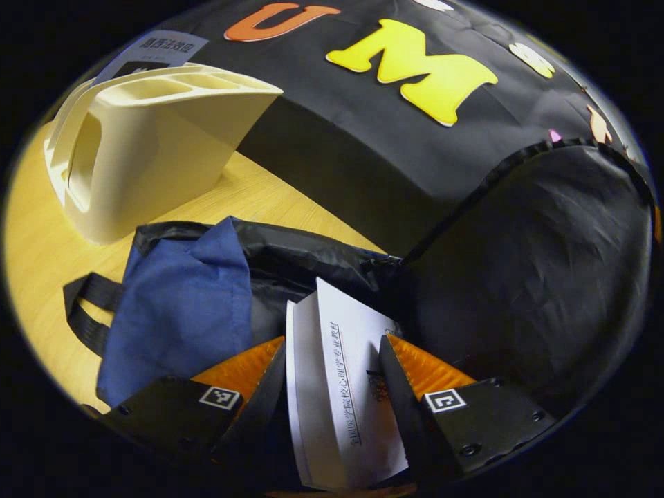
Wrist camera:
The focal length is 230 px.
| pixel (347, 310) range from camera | 148 mm |
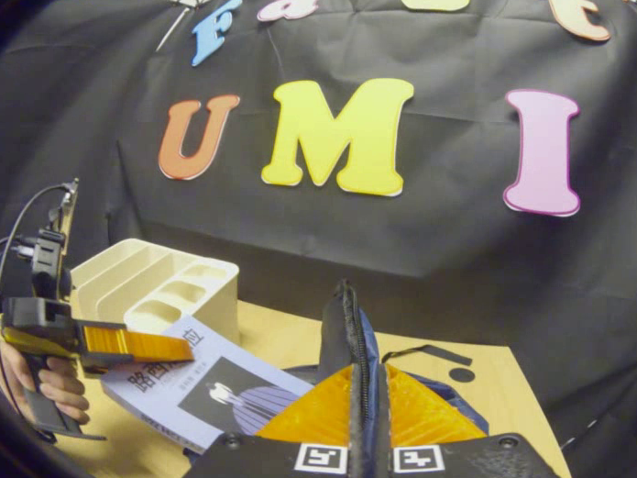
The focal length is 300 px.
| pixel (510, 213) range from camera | 492 mm |
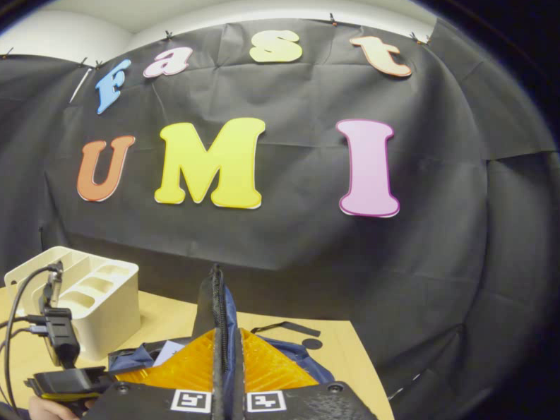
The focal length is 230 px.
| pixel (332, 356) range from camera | 464 mm |
